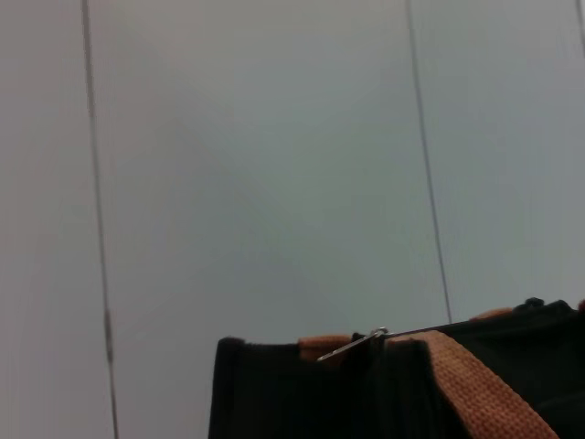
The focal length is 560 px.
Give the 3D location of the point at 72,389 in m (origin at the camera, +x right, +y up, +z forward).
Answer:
(-0.173, -0.135, 0.455)

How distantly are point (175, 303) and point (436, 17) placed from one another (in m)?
0.50

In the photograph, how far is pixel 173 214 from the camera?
1.691 feet

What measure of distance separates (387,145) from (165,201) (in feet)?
0.92

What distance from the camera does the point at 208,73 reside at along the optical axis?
0.55m

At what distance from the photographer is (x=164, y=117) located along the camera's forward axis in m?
0.52

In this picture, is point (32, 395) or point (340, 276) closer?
point (32, 395)

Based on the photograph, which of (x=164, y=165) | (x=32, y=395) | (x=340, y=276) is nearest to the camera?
(x=32, y=395)

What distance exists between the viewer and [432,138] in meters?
0.70

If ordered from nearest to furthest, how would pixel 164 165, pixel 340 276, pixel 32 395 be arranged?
pixel 32 395
pixel 164 165
pixel 340 276

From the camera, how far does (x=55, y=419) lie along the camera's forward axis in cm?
44.5

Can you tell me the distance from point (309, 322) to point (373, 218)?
0.15 meters

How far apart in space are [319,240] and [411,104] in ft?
0.73

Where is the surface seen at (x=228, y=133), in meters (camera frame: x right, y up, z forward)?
(-0.058, 0.088, 0.554)

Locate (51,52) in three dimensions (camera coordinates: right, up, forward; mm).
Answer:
(-201, 145, 481)

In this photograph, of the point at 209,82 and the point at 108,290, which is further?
the point at 209,82

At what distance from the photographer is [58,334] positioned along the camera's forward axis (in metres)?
0.46

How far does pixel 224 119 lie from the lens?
21.83 inches

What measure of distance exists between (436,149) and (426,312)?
0.665 feet

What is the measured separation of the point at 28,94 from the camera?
1.537 feet

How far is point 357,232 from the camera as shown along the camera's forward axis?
0.62m

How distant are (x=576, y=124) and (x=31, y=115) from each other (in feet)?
2.41
